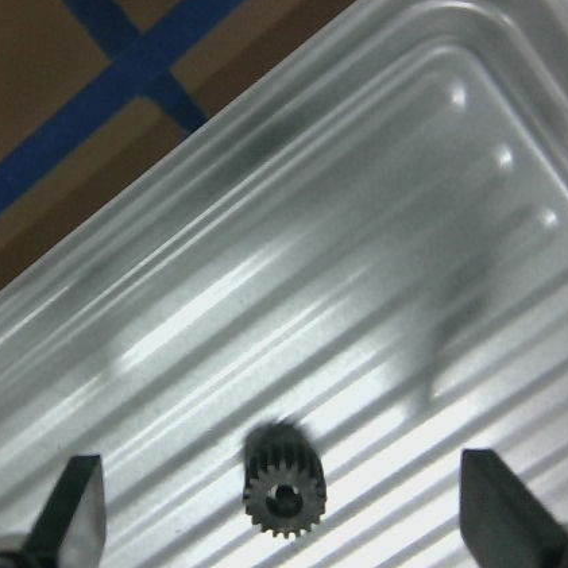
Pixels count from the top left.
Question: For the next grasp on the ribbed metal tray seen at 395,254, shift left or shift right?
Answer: Right

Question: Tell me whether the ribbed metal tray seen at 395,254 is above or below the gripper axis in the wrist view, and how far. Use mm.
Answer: 57 millimeters up

